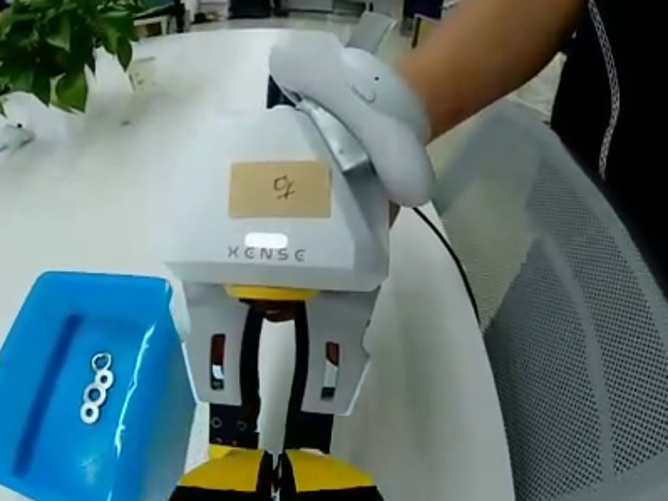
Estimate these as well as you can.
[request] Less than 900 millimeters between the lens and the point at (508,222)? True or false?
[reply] True
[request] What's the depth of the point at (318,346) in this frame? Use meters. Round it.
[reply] Roughly 0.15 meters from the viewpoint.
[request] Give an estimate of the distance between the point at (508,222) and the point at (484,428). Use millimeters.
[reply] About 224 millimeters apart.
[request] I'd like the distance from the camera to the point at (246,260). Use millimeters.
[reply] Depth: 85 millimeters.
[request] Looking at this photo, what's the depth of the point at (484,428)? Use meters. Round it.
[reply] Roughly 0.23 meters from the viewpoint.
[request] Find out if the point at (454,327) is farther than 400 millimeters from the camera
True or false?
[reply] False
